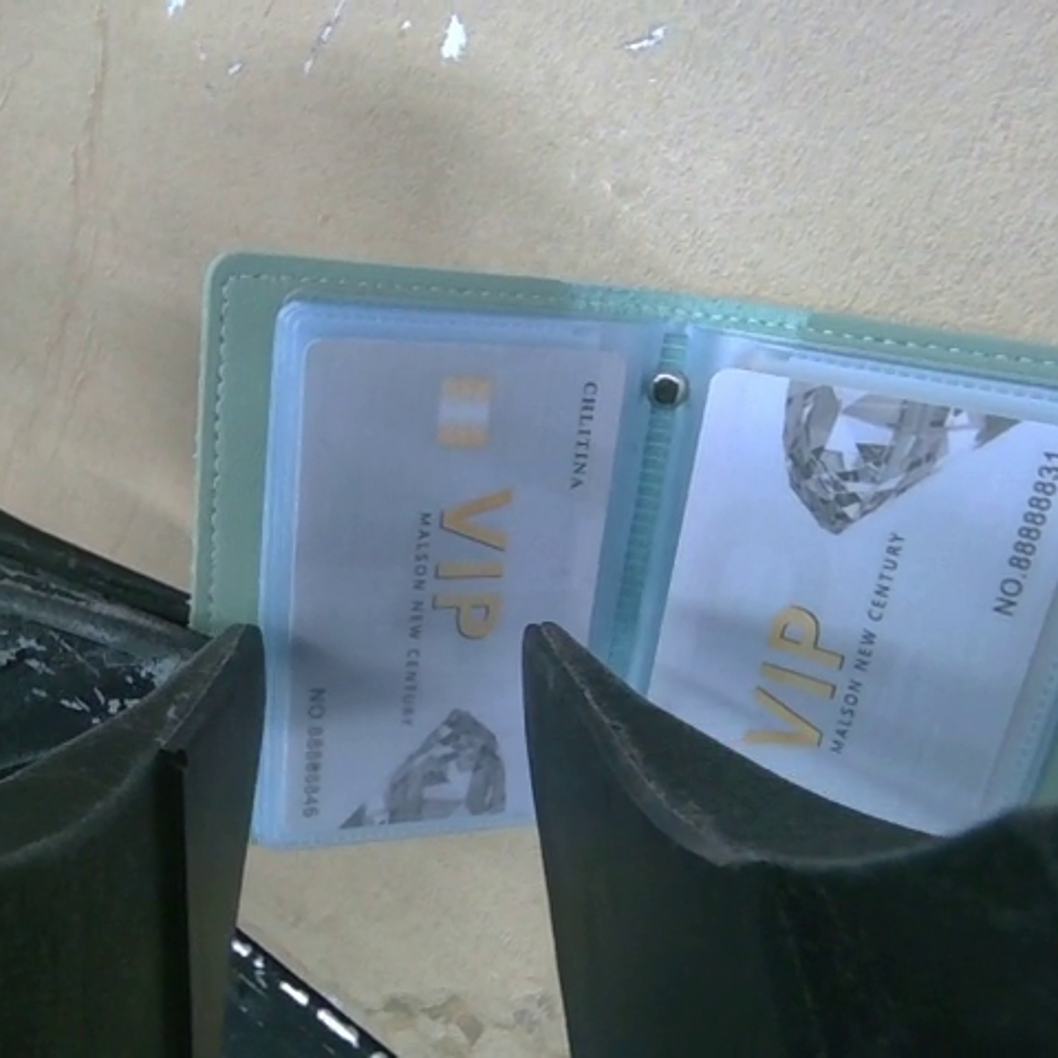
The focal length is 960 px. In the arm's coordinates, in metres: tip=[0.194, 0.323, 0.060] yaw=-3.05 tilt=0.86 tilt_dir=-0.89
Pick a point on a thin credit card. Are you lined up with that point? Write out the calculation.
Thin credit card: at (439, 549)
Spot straight below the gripper: (402, 637)
Offset right in the picture ≈ 0.004 m
Offset up in the picture ≈ 0.014 m
Picture right, in the arm's axes = (cos(yaw), sin(yaw)) = (cos(-3.05), sin(-3.05)) = (-0.996, -0.091)
Picture up, in the arm's axes = (-sin(yaw), cos(yaw)) = (0.091, -0.996)
Move = offset right × picture right + offset up × picture up = 0.004 × (-0.996, -0.091) + 0.014 × (0.091, -0.996) = (-0.003, -0.014) m
New position = tip + move = (0.194, 0.323) + (-0.003, -0.014) = (0.191, 0.309) m
Distance to move = √((-0.003)² + (-0.014)²) = 0.014 m
Lined up (within 0.02 m)? 0.014 < 0.02, so yes
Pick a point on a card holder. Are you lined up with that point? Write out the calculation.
Card holder: at (393, 406)
Spot straight below the gripper: (402, 637)
Offset right in the picture ≈ 0.002 m
Offset up in the picture ≈ 0.037 m
Picture right, in the arm's axes = (cos(yaw), sin(yaw)) = (cos(-3.05), sin(-3.05)) = (-0.996, -0.091)
Picture up, in the arm's axes = (-sin(yaw), cos(yaw)) = (0.091, -0.996)
Move = offset right × picture right + offset up × picture up = 0.002 × (-0.996, -0.091) + 0.037 × (0.091, -0.996) = (0.001, -0.037) m
New position = tip + move = (0.194, 0.323) + (0.001, -0.037) = (0.195, 0.286) m
Distance to move = √(0.001² + (-0.037)²) = 0.037 m
Lined up (within 0.02 m)? 0.037 ≥ 0.02, so no
